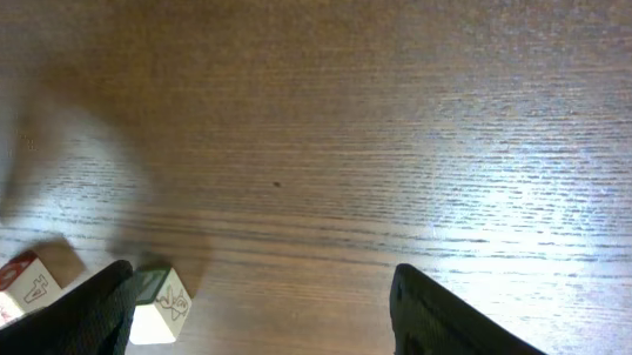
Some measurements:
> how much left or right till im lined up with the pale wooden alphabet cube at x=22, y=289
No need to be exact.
About 15 centimeters to the left, I think.
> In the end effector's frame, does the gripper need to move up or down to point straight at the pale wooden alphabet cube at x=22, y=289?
Go down.
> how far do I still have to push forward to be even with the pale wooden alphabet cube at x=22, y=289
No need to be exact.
About 10 centimeters, forward only.
